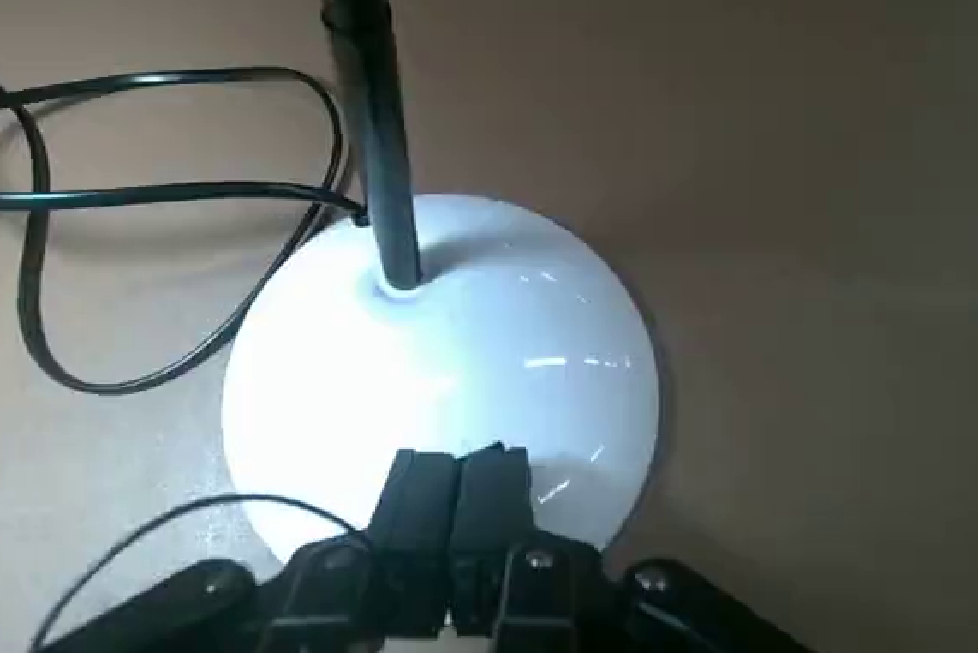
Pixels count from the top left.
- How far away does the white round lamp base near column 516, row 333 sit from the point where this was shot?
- Around 21.5 centimetres.
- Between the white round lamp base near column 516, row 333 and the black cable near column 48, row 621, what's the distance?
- Around 15.9 centimetres.
